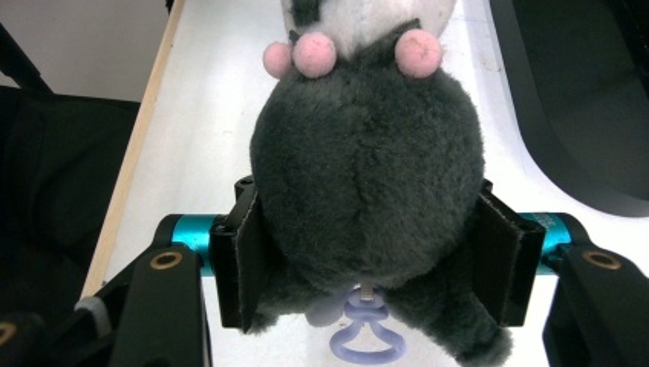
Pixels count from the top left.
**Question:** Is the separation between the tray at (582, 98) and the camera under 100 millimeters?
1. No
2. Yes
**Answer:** 1.

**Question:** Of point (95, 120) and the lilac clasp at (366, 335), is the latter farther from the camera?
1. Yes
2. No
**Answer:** 2.

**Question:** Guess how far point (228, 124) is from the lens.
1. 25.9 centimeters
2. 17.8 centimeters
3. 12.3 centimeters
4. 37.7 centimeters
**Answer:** 1.

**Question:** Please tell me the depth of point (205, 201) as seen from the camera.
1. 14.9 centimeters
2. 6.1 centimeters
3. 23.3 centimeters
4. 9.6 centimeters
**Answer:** 3.

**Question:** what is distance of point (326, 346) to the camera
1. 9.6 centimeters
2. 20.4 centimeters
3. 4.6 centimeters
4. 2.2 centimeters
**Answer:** 2.

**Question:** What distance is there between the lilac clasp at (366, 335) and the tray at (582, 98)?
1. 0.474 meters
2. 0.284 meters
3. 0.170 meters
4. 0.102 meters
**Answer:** 2.

